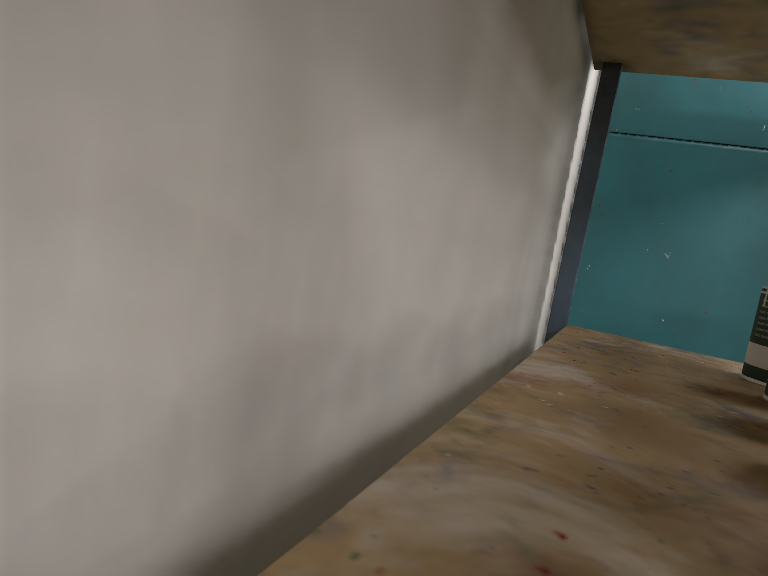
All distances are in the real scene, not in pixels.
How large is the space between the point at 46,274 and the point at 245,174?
119 mm

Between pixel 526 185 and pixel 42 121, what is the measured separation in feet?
2.948

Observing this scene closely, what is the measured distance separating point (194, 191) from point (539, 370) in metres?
0.617

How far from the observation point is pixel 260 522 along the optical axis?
1.329 feet

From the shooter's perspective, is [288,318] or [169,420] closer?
[169,420]

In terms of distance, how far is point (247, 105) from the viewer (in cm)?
30.3

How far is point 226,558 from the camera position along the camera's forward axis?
0.374 metres

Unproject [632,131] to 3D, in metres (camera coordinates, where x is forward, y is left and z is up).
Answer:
(1.594, -0.638, 0.402)

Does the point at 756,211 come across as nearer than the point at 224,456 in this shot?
No

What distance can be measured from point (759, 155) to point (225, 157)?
1565mm

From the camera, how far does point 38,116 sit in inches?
8.01

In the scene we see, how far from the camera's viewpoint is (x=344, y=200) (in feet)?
1.382

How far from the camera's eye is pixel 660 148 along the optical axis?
157.1 centimetres

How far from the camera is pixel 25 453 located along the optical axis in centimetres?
22.6

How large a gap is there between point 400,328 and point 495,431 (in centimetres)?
13.6

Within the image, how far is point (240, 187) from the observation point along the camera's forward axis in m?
0.311

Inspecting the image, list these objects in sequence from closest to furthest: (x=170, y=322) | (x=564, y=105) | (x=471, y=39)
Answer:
1. (x=170, y=322)
2. (x=471, y=39)
3. (x=564, y=105)

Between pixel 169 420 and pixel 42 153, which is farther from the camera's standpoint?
pixel 169 420

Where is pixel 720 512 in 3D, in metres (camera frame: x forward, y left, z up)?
(0.413, -0.224, -0.149)

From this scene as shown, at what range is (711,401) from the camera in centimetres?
81.1

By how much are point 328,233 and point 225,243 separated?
0.110 m

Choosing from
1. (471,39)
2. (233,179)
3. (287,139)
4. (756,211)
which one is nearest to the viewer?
(233,179)

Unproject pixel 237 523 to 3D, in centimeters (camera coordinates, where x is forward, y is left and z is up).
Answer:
(37.8, 8.9, -14.3)
